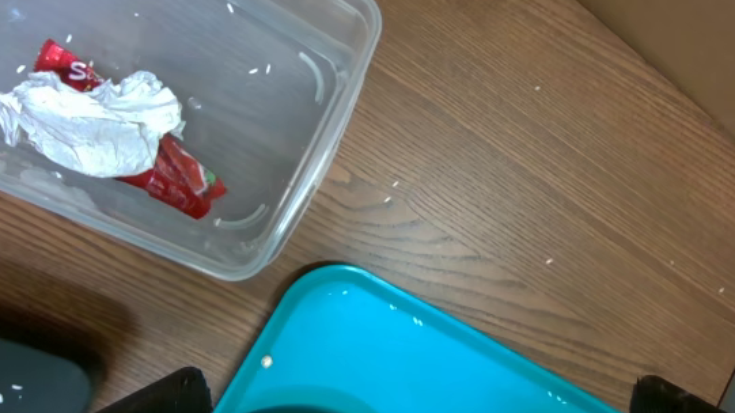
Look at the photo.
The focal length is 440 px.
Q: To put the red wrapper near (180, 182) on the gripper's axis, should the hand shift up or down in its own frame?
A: down
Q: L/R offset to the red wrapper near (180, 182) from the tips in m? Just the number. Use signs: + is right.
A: -0.163
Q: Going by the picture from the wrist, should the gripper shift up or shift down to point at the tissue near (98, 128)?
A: up
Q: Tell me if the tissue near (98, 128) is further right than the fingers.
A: no
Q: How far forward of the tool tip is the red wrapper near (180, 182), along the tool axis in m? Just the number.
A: 0.211
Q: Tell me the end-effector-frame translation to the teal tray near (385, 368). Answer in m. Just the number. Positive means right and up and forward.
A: [-0.030, -0.191, 0.214]
